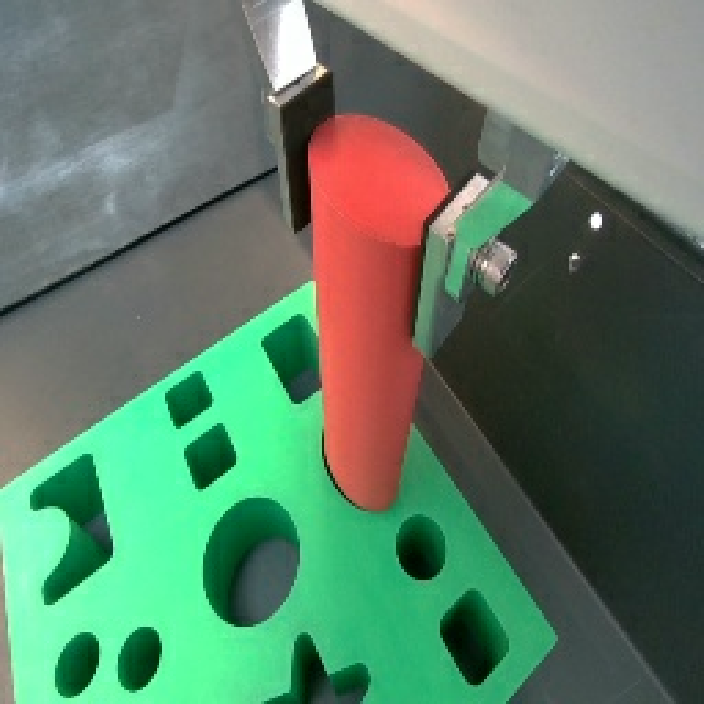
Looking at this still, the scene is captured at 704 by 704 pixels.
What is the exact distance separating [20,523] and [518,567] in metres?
0.302

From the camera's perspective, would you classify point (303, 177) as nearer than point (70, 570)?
Yes

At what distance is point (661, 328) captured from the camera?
201 mm

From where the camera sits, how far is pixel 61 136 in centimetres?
42.2

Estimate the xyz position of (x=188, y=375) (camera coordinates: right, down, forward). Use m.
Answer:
(-0.107, 0.012, 0.295)

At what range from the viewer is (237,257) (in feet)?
1.402

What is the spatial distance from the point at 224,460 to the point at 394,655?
150 mm

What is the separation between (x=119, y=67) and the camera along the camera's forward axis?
43.8 cm

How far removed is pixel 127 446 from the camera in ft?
0.890

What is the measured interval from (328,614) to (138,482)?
0.428 feet

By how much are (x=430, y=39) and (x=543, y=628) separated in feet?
0.686

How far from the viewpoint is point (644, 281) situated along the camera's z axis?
0.205 meters

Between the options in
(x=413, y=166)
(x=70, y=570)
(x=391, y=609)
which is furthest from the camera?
(x=70, y=570)

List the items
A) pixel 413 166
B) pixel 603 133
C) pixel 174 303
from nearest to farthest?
1. pixel 603 133
2. pixel 413 166
3. pixel 174 303

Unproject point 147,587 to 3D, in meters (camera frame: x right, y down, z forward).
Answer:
(-0.106, 0.095, 0.229)

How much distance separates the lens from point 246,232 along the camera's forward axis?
445mm

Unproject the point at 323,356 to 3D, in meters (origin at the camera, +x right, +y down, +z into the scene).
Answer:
(-0.008, 0.001, 0.173)

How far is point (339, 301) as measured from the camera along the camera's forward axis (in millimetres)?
141

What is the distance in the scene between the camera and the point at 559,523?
27.2 cm

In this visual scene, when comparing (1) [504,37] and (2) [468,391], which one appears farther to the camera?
(2) [468,391]

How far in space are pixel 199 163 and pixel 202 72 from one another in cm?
7.5

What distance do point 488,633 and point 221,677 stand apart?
137 millimetres

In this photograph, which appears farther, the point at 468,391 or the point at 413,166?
the point at 468,391
